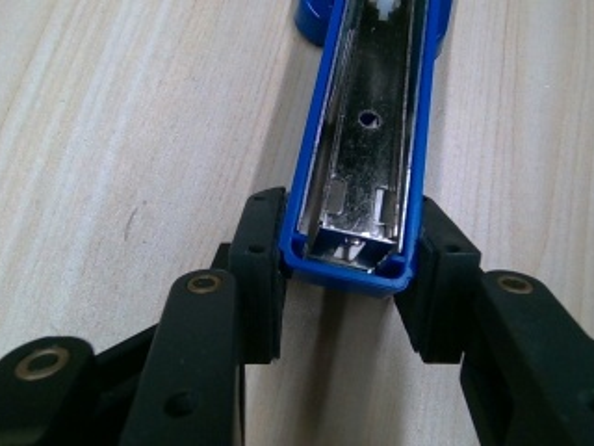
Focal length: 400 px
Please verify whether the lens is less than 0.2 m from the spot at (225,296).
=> yep
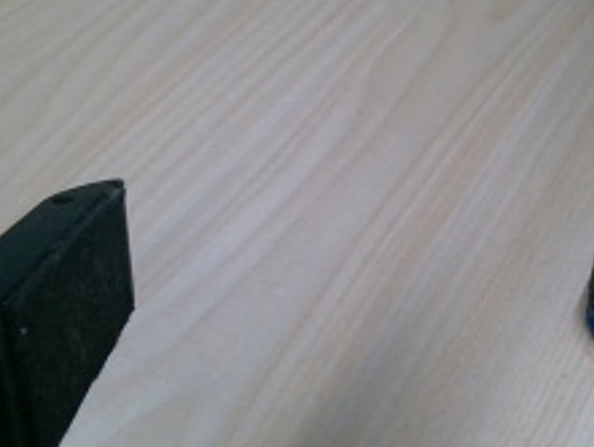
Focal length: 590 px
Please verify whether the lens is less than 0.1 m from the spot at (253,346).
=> nope
